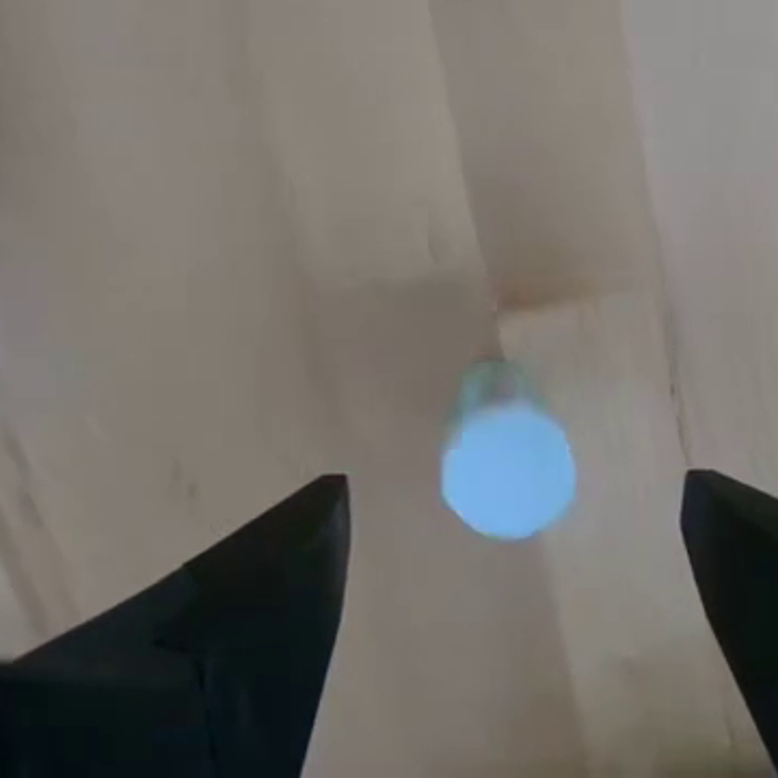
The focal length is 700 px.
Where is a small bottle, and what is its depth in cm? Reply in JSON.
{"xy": [506, 470], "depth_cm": 13.3}
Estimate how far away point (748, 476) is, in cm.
20.2
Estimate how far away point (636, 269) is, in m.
0.188
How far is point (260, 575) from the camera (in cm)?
7.0
